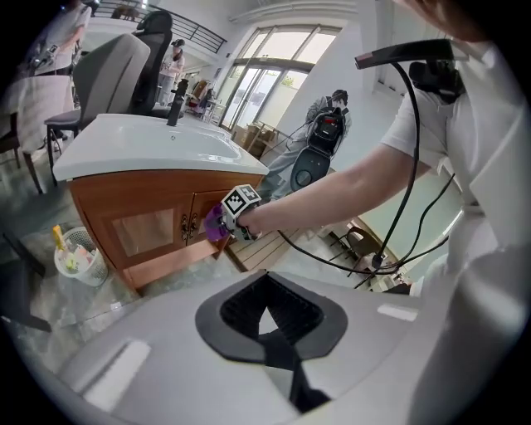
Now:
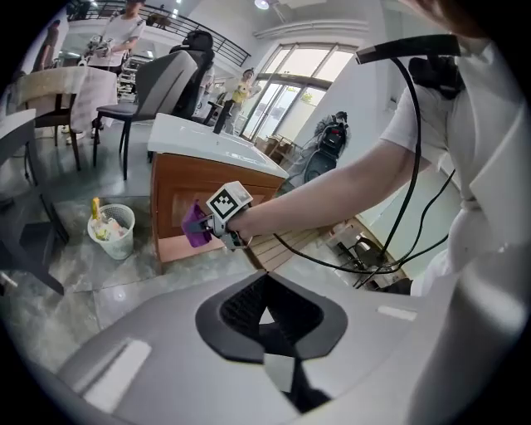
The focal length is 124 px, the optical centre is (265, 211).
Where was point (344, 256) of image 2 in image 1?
[336, 245]
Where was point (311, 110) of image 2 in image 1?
[293, 94]
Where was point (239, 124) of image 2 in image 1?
[217, 114]
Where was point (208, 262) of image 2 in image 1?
[189, 277]
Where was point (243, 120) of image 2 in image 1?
[221, 109]
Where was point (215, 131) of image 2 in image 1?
[170, 123]
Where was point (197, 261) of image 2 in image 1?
[176, 278]
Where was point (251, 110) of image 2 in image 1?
[229, 98]
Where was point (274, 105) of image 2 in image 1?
[253, 91]
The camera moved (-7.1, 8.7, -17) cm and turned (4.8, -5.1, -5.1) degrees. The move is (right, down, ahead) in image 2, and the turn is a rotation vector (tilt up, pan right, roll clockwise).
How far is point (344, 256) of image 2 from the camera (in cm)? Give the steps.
Same point in image 1: (336, 245)
Lens distortion: too large to triangulate
Estimated depth ≈ 262.4 cm
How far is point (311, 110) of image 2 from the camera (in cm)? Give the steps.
Same point in image 1: (293, 94)
Lens distortion: too large to triangulate
Estimated depth ≈ 338.3 cm
